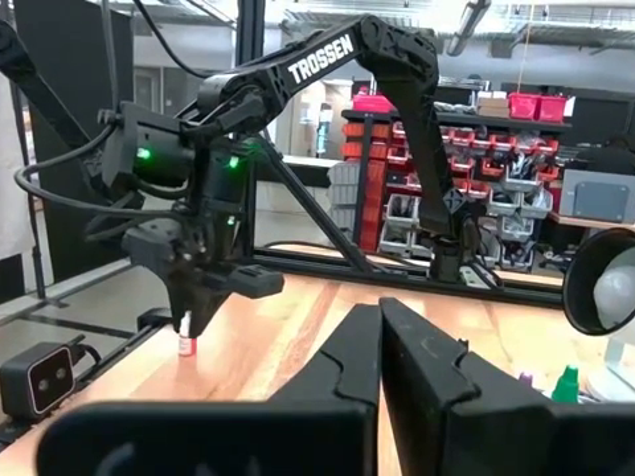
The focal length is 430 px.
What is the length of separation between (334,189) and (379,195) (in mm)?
325

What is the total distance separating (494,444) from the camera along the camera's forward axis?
1.77 inches

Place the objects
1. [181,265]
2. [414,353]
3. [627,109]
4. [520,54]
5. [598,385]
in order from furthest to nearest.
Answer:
[520,54] → [627,109] → [598,385] → [181,265] → [414,353]

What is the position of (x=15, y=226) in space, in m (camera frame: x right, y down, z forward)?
(-1.568, -0.058, 2.285)

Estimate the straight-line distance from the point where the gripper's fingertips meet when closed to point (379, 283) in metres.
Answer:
0.62

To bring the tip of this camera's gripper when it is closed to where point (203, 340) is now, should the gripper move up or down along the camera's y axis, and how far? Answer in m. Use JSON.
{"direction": "down", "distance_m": 0.101}

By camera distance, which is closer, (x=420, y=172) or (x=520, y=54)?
(x=420, y=172)

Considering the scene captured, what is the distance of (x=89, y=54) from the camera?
2545 mm

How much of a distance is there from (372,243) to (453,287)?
185.5 centimetres

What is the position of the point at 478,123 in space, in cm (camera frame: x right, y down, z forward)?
(78.5, -55.8, 205.5)

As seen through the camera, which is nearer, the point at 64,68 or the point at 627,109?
the point at 64,68

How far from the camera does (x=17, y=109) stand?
220.1 centimetres

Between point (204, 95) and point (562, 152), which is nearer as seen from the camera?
point (204, 95)

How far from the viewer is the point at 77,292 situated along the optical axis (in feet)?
8.51

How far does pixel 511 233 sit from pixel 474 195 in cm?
26.9

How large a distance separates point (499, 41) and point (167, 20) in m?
3.49

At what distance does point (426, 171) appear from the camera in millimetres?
646

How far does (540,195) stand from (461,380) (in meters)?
2.25

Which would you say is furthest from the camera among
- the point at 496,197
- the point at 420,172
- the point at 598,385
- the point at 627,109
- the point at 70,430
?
the point at 627,109

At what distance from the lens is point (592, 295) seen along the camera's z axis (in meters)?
0.43

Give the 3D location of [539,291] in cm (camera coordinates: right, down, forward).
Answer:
(37.0, 9.0, 69.7)

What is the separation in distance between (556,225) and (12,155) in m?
2.75

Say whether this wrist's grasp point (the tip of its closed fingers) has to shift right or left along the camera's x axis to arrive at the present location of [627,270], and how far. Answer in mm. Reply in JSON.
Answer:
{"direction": "right", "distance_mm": 287}

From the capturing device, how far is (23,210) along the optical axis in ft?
7.60

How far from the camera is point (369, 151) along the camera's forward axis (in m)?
2.52

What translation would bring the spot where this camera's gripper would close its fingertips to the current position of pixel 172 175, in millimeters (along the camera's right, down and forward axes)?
(-149, -77, 294)

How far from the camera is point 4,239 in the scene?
7.340 ft
